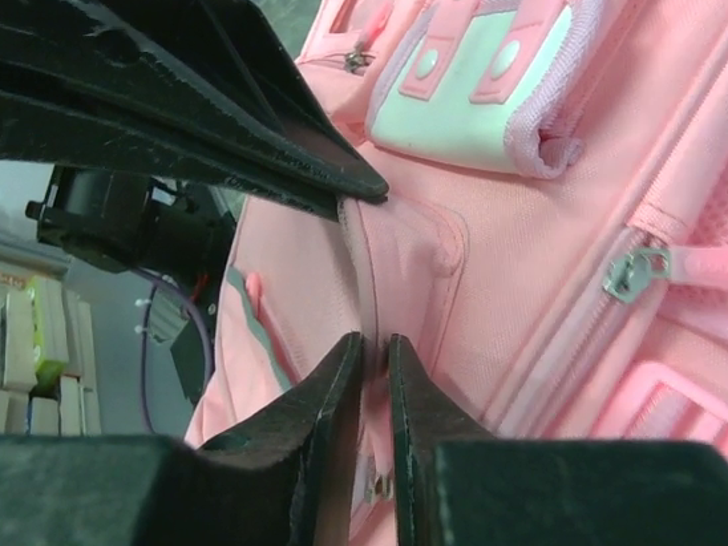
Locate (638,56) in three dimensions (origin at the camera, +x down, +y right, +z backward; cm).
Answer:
(-6.3, 7.9, -14.6)

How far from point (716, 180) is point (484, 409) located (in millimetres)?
88

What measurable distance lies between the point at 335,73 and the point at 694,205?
171 millimetres

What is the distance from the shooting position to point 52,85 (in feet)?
0.420

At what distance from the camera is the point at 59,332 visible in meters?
0.592

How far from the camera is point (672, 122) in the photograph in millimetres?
133

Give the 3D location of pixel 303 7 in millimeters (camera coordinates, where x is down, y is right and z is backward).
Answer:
(-274, -62, -546)

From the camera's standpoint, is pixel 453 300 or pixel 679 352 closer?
pixel 679 352

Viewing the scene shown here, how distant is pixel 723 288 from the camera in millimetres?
124

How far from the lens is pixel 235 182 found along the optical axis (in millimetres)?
155

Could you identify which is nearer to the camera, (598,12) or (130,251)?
(598,12)

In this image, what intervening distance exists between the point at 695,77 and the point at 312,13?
468 millimetres

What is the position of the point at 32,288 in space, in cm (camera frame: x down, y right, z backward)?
(1.9, -38.5, -62.7)

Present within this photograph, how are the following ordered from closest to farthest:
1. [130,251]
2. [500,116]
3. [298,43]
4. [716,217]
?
[716,217] → [500,116] → [130,251] → [298,43]

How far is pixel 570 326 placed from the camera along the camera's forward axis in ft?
0.453

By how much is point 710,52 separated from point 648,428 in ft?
0.333

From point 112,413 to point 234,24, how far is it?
491mm

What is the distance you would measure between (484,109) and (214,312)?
367mm

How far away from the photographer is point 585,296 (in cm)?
13.7

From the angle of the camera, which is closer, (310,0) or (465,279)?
(465,279)

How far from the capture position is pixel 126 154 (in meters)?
0.145

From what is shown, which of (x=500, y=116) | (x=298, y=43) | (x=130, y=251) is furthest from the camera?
(x=298, y=43)

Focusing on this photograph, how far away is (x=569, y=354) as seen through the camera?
0.454 ft
